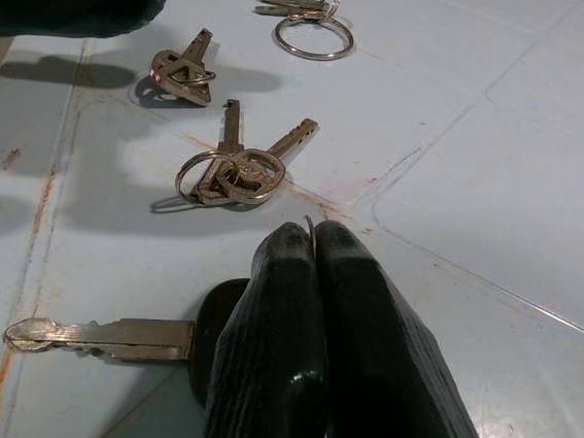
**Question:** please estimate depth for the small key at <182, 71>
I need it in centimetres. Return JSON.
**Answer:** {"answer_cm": 17.5}

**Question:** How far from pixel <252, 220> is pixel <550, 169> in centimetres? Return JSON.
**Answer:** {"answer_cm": 12.5}

